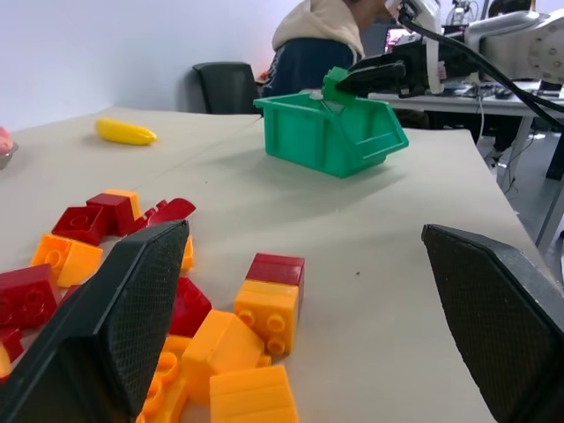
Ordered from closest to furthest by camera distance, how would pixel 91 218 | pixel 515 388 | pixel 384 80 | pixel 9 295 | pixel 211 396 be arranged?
1. pixel 515 388
2. pixel 211 396
3. pixel 9 295
4. pixel 91 218
5. pixel 384 80

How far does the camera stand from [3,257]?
27.7cm

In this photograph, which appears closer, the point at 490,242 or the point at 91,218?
the point at 490,242

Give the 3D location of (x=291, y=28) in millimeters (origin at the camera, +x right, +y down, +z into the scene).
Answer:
(28, -576, 1080)

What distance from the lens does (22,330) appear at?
0.209m

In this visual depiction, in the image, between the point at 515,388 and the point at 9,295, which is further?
the point at 9,295

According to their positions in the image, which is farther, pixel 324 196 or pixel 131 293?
pixel 324 196

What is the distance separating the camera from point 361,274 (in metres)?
0.276

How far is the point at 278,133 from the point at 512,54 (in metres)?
0.300

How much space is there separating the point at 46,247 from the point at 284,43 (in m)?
1.039

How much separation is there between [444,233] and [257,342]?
0.137m

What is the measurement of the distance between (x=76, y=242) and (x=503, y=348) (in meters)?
0.267

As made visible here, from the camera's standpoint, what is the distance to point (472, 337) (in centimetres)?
7.6

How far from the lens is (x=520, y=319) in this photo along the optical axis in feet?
0.207

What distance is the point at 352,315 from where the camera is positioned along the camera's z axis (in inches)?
9.33

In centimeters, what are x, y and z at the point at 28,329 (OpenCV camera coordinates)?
(-15.6, 7.2, 21.1)

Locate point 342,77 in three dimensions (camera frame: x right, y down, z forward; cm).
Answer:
(7.7, -17.4, 44.5)

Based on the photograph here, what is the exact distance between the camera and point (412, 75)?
38.8 centimetres

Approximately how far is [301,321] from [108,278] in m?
0.182

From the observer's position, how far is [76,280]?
9.66 inches

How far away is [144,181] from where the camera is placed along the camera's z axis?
44.7 cm

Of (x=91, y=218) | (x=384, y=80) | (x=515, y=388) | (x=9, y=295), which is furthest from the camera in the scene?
(x=384, y=80)

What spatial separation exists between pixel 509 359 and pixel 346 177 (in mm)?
415
